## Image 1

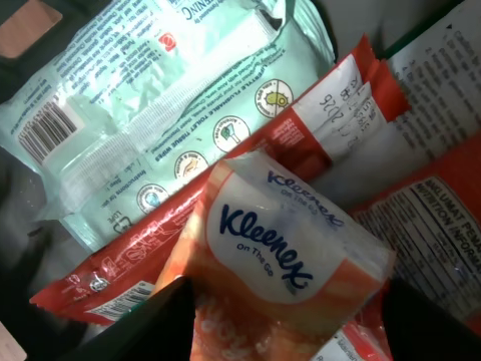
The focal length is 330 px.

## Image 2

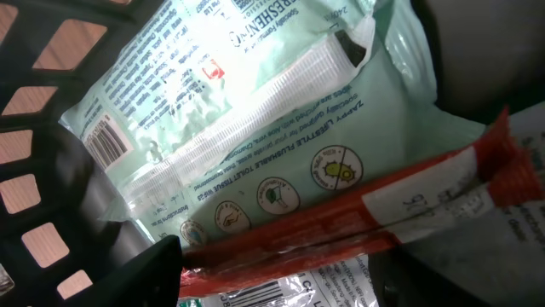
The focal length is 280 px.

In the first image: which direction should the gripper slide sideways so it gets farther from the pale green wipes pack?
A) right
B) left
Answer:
A
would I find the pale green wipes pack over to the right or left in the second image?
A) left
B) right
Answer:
B
